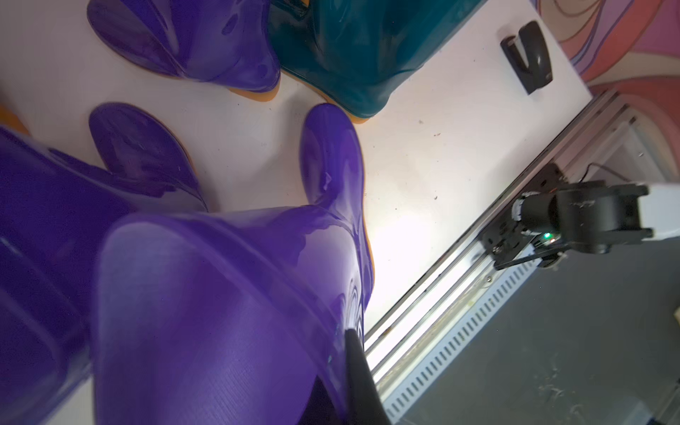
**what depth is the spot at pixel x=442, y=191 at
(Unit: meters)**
0.406m

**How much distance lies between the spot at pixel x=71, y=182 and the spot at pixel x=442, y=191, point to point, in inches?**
16.8in

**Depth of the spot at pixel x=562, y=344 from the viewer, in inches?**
17.0in

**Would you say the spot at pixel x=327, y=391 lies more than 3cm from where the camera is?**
Yes

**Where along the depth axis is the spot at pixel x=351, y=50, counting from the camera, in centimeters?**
26.4cm

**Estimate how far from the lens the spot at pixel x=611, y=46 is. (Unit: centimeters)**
43.4cm

